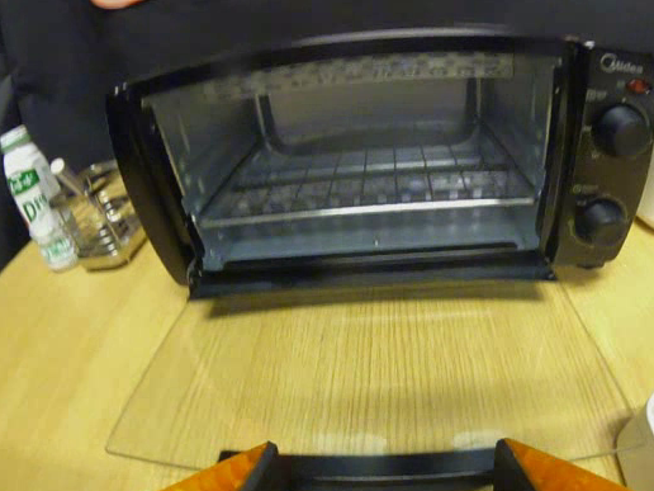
Q: What is the depth value of the surface at [591, 116]? Round it.
A: 8 in
Q: camera to the surface at [100, 112] distance pls
Round it.
A: 30 in
Q: Am I right that the surface at [295, 26] is closer to the camera than the surface at [616, 56], or not?
A: no
Q: depth from camera for the surface at [302, 286]
Round it.
A: 11 in
Q: Please tell me the depth of the surface at [181, 329] as seen from the camera. Round it.
A: 12 in
Q: distance from camera to the surface at [246, 275]? Round it.
A: 12 in
Q: what is distance between the surface at [302, 286] and the surface at [100, 112]
Round it.
A: 31 in
